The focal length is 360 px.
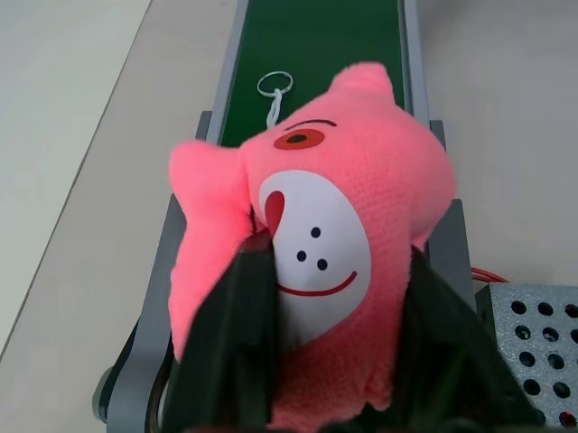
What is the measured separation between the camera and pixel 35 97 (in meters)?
0.283

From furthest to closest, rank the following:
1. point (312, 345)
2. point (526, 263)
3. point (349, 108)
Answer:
point (526, 263) → point (349, 108) → point (312, 345)

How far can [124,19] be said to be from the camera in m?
0.315

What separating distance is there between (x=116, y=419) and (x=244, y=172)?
0.082m

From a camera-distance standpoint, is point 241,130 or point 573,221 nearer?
point 241,130

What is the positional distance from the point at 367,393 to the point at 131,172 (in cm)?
21.3

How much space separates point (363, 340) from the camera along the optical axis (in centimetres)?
7.0

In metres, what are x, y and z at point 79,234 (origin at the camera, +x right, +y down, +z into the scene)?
(-0.129, 0.010, 0.219)

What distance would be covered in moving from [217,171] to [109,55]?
262mm

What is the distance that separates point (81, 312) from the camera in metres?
0.196

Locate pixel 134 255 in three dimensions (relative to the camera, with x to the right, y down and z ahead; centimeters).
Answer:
(-8.9, 2.2, 20.8)

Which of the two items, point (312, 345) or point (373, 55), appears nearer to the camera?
point (312, 345)

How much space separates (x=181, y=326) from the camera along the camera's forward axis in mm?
98

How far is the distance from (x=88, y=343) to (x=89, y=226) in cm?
7.2

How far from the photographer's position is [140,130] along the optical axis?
25.1 cm

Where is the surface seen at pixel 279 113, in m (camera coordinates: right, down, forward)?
(-0.003, -0.043, 0.145)

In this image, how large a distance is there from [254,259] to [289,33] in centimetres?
13.2

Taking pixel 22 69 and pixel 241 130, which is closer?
pixel 241 130

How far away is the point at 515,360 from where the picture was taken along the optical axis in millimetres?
131

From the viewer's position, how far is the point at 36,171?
0.248 m

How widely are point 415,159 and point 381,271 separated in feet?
0.094

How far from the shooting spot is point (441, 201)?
0.088 meters

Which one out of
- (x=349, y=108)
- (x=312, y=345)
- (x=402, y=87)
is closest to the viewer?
(x=312, y=345)
